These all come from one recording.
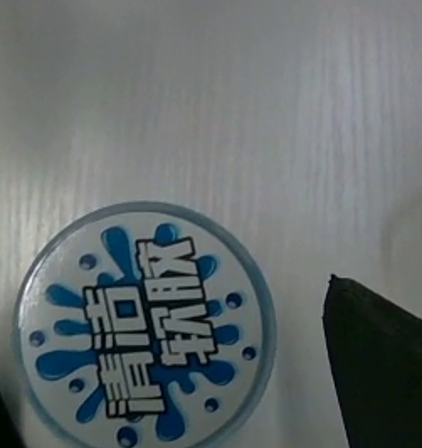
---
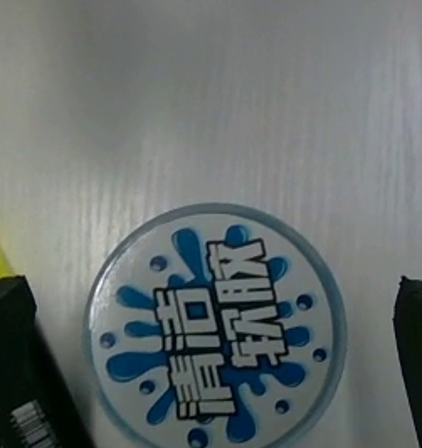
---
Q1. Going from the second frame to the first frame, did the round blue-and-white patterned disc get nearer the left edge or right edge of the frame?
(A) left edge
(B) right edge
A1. (A) left edge

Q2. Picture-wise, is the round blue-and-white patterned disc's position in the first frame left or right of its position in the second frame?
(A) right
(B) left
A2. (B) left

